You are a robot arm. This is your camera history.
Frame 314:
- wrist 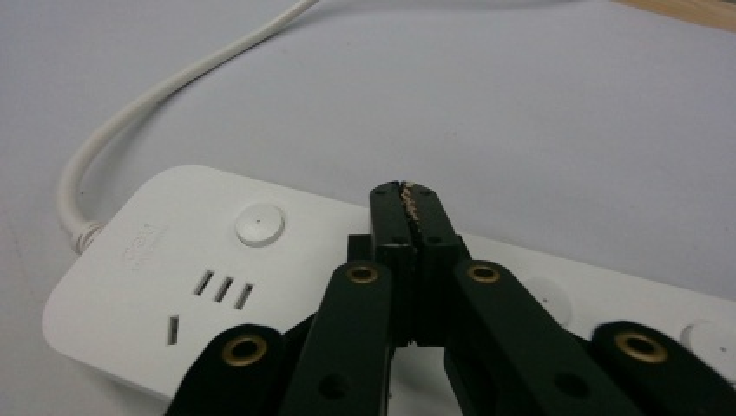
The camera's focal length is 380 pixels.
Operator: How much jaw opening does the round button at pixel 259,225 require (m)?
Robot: 0.015 m
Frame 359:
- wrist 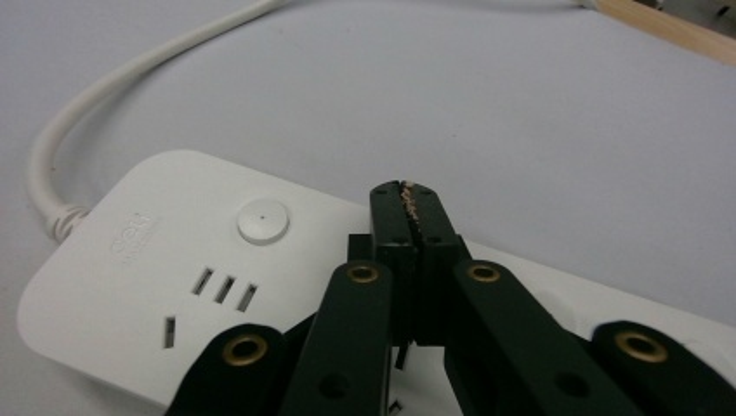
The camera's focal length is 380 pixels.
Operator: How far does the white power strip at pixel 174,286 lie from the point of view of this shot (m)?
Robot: 0.097 m
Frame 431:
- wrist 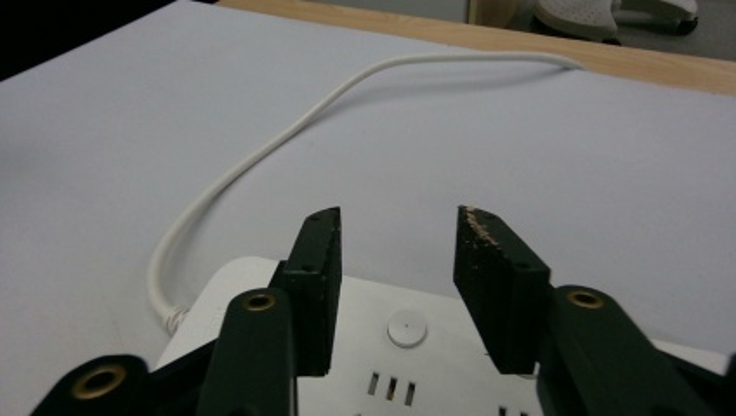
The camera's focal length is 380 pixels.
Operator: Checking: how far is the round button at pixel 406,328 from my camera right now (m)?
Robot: 0.142 m
